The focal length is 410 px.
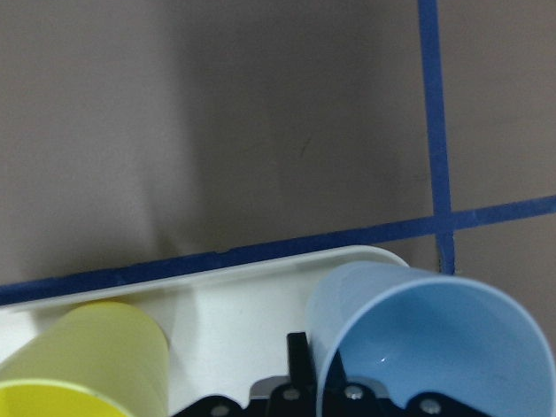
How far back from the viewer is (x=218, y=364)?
22.5 cm

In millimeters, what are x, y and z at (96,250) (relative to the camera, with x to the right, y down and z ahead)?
(-91, 21, 209)

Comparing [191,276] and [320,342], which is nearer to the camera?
[320,342]

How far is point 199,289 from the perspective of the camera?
215 millimetres

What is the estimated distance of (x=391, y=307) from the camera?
0.685 feet

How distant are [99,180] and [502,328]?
19.0 centimetres

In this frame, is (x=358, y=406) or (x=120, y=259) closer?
(x=358, y=406)

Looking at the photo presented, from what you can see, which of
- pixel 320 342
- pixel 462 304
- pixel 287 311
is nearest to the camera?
pixel 320 342

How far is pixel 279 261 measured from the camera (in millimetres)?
218

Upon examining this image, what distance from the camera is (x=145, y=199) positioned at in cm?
20.6

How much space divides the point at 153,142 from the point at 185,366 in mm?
119

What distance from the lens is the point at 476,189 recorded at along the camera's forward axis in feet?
0.744

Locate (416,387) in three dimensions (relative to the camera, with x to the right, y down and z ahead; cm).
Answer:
(6.3, 8.2, 18.8)

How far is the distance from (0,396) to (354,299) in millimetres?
141

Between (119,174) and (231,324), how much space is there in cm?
9.6

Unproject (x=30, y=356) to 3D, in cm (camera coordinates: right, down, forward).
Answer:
(-8.6, 5.1, 14.4)

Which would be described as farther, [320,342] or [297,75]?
[297,75]

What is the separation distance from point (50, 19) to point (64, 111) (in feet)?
0.131

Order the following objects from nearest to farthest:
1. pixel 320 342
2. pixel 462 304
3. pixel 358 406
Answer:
pixel 358 406, pixel 320 342, pixel 462 304

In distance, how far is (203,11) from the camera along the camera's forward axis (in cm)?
19.1

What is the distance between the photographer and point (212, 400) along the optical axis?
10.9cm

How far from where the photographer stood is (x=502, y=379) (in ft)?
0.520

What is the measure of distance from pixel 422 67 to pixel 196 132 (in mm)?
119
